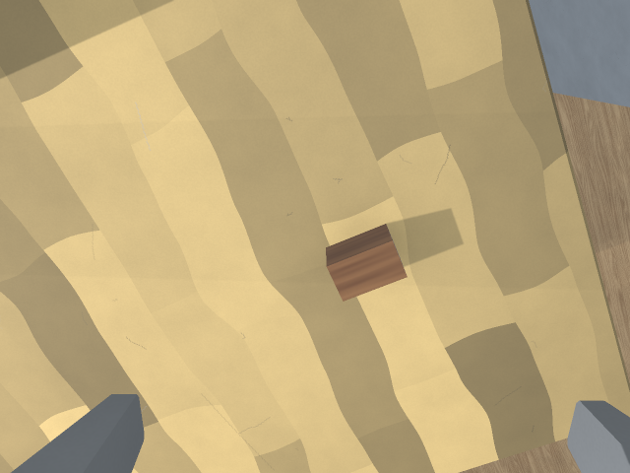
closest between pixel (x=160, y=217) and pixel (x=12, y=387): Pixel (x=160, y=217)
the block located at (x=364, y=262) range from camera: 22.2 centimeters
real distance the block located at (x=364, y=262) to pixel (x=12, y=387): 22.0 centimeters
